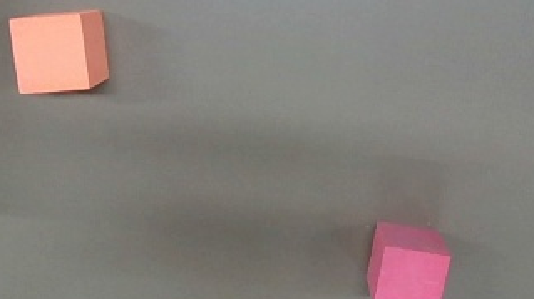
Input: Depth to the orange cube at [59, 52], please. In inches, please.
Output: 20.5 inches.
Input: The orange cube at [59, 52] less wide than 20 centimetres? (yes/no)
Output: Yes.
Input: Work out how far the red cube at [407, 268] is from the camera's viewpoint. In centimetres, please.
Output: 56.3 centimetres.
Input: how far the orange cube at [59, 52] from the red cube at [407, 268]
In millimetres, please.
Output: 344 millimetres.
